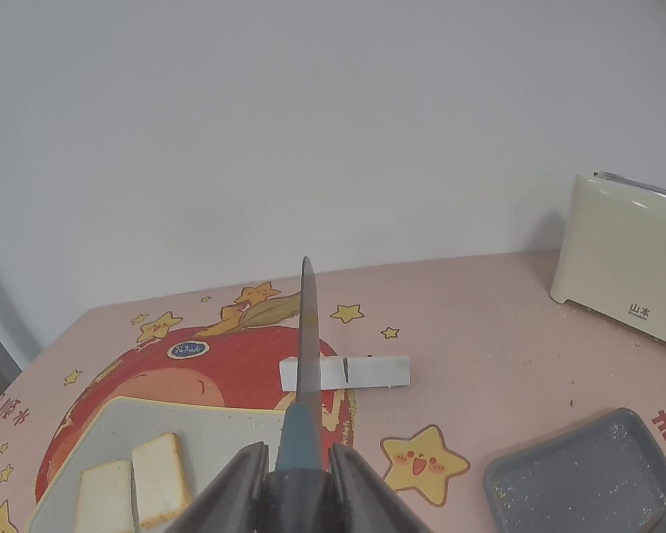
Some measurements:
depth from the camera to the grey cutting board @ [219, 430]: 18.4 cm.
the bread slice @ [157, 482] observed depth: 12.7 cm.
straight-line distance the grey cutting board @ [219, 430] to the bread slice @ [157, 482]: 6.8 cm.
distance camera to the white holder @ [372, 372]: 21.3 cm.
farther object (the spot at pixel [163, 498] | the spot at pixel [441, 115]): The spot at pixel [441, 115].
